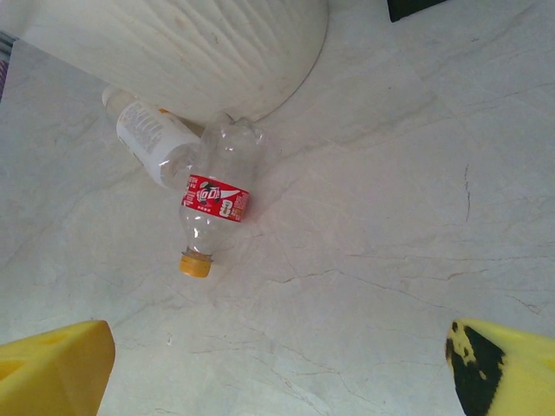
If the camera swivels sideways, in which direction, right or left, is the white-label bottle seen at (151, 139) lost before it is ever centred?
Right
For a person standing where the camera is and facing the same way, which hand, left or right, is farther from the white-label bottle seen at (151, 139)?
Right
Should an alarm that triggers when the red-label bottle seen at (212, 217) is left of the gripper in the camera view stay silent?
No
